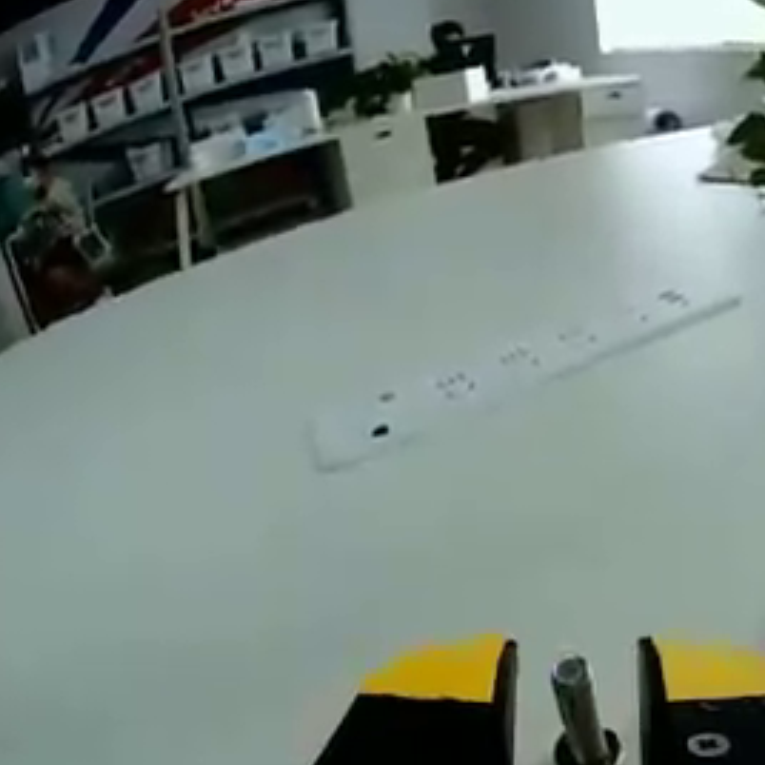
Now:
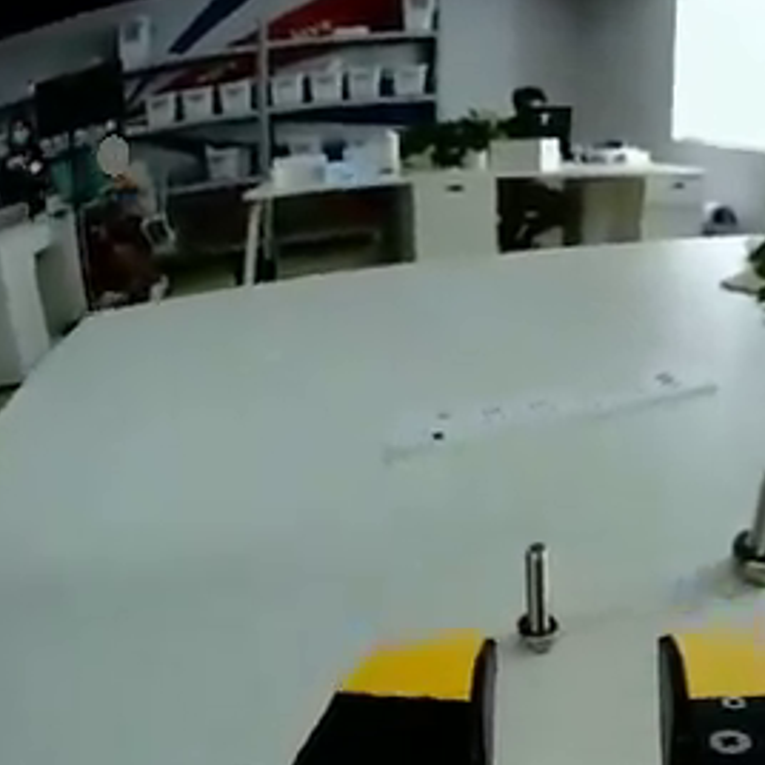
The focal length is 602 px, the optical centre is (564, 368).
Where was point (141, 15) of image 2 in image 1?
[38, 32]
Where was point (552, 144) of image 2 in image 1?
[477, 73]
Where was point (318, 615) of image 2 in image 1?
[256, 757]
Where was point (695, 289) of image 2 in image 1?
[671, 188]
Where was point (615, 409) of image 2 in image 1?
[616, 347]
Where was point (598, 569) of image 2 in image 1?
[656, 610]
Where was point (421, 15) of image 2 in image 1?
out of view
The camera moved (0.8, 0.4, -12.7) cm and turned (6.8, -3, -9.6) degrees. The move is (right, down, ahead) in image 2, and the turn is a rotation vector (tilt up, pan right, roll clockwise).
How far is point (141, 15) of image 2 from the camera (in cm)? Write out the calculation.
Match in image 1: (38, 32)
Lens distortion: too large to triangulate
Depth by eye ≈ 355.5 cm
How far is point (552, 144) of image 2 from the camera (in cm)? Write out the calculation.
Match in image 1: (477, 73)
Lens distortion: too large to triangulate
Depth by eye ≈ 338.0 cm
